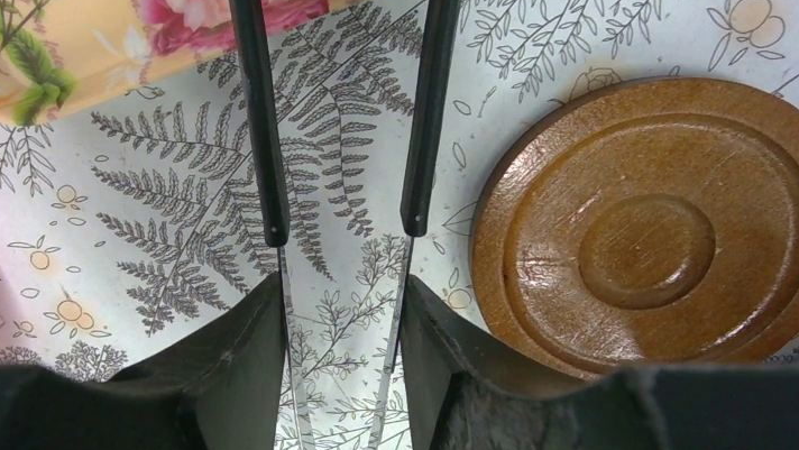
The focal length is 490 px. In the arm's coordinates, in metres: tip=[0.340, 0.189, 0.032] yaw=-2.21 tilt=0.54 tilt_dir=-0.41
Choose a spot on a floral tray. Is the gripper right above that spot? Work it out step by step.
Floral tray: pixel (56, 29)
Going straight down, the gripper lands at: (355, 251)
Offset right in the image ≈ -0.097 m
Offset up in the image ≈ 0.076 m
Image right, in the arm's axes = (cos(yaw), sin(yaw)) = (cos(-2.21), sin(-2.21)) = (-0.597, -0.803)
Image up, in the arm's axes = (-sin(yaw), cos(yaw)) = (0.803, -0.597)
Move = offset right * image right + offset up * image up = -0.097 * (-0.597, -0.803) + 0.076 * (0.803, -0.597) = (0.119, 0.033) m
Target = tip + move = (0.340, 0.189) + (0.119, 0.033) = (0.459, 0.222) m
Length of the move = sqrt(0.119^2 + 0.033^2) = 0.123 m
Lined up (within 0.02 m)? 0.123 >= 0.02, so no
